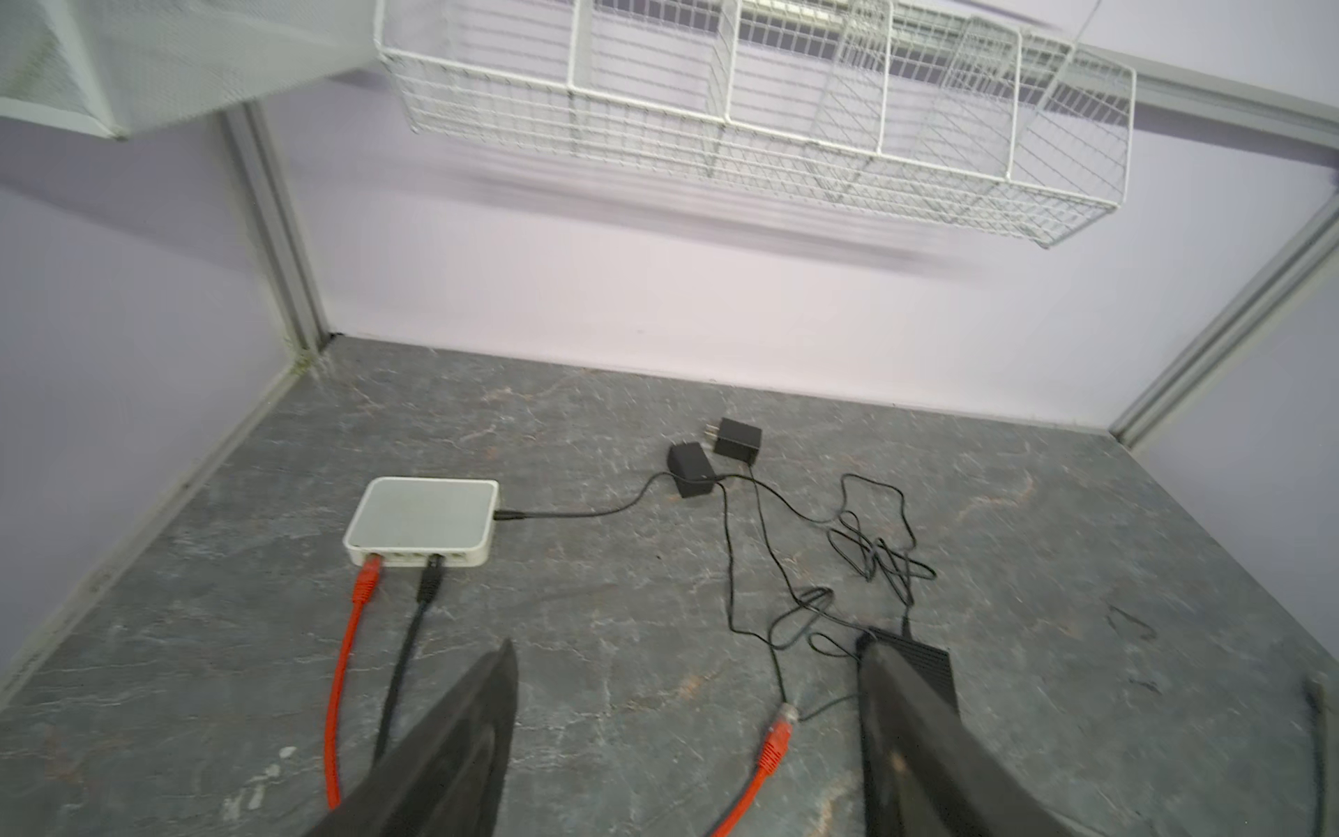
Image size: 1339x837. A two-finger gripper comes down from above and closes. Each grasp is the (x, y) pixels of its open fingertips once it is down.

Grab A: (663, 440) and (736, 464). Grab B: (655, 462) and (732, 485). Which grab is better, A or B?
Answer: B

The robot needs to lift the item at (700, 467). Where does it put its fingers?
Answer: [[656, 461], [732, 485]]

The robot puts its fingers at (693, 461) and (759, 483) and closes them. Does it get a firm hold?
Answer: No

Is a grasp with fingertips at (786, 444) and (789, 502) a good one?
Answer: No

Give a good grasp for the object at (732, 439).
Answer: [[710, 422], [761, 463]]

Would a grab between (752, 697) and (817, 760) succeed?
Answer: Yes

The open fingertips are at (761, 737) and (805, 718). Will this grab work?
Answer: No

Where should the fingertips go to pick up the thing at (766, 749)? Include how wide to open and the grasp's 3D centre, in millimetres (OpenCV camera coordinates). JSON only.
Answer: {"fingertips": [[748, 729], [793, 776]], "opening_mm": 38, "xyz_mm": [65, 222, 328]}

